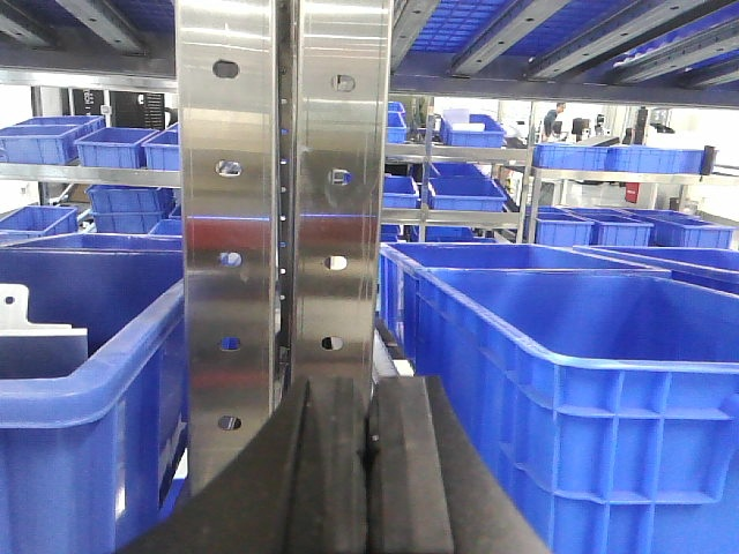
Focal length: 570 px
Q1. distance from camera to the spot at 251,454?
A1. About 8.7 centimetres.

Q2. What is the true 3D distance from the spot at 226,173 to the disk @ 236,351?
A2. Not in frame.

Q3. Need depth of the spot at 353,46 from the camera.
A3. About 30.0 centimetres.

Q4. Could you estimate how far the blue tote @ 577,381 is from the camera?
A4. About 28.8 centimetres.

